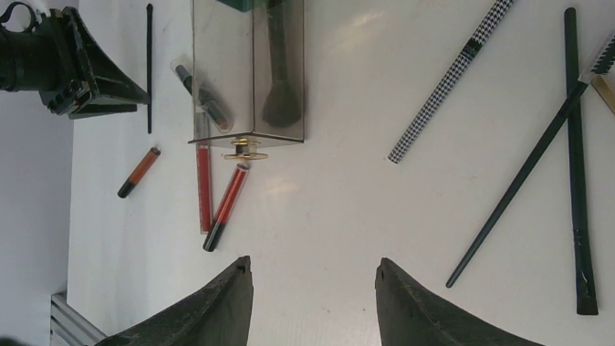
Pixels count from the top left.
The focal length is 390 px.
To wedge a folded napkin into the gap between the houndstooth pencil at (450, 78) and the black brush at (606, 58), which side of the black brush at (606, 58) should it go against, from the camera's view: right or left?
Answer:
left
If the houndstooth pencil at (450, 78) were slid sideways to the farther side edge of the photo, which edge would it reach, right or left?
Answer:
left
Which of right or left would make the claim 'the black brush at (606, 58) isn't on the gripper's ___' a lie, judging by the camera view?
Answer:
right
